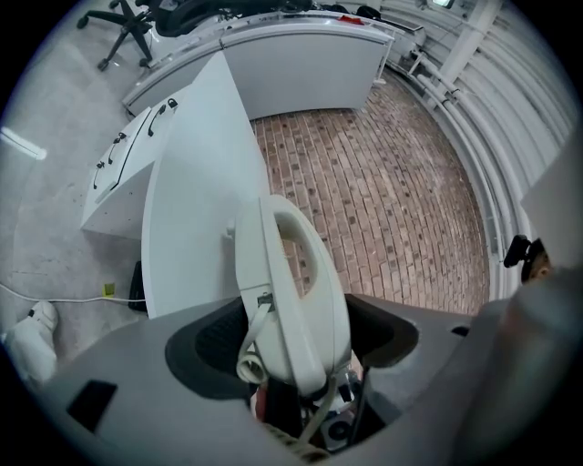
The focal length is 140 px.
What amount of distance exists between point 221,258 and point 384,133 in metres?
1.204

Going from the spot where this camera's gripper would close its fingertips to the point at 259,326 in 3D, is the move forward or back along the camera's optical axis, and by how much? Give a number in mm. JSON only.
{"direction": "back", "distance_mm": 32}

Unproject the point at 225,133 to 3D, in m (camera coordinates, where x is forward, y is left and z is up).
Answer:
(0.236, 0.140, 0.203)

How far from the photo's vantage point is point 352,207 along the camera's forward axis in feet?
2.244

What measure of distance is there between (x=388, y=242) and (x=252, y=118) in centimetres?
111.0

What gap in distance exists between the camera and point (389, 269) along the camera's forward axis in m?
0.621

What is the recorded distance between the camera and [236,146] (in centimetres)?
29.5

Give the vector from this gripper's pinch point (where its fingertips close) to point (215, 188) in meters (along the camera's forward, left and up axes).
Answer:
(0.078, 0.124, 0.116)

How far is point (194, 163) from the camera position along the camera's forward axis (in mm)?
138

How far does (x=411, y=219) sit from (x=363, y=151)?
50.2cm

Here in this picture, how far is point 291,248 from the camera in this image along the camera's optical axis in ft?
2.194

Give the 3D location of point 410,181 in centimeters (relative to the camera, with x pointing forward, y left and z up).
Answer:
(69.0, -74.5, 30.9)

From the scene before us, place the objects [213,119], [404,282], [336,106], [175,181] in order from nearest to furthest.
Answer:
[175,181] → [213,119] → [404,282] → [336,106]

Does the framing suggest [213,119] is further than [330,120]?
No

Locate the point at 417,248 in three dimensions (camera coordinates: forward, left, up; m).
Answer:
(0.626, -0.714, -0.102)

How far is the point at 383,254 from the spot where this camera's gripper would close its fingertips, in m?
0.703

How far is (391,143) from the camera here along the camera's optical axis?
2.426 ft

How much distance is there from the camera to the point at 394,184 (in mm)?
692

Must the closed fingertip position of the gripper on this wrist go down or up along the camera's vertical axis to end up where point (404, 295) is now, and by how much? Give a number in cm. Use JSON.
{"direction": "down", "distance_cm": 30.5}

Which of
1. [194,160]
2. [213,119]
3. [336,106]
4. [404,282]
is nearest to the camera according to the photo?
[194,160]

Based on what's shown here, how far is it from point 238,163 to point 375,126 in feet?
3.435

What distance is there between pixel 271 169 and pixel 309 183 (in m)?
0.228

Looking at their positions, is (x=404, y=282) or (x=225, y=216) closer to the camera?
(x=225, y=216)

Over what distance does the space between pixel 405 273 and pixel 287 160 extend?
3.022 ft

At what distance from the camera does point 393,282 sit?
60.8cm

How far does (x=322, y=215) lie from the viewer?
2.253 ft

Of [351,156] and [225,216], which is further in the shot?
[351,156]
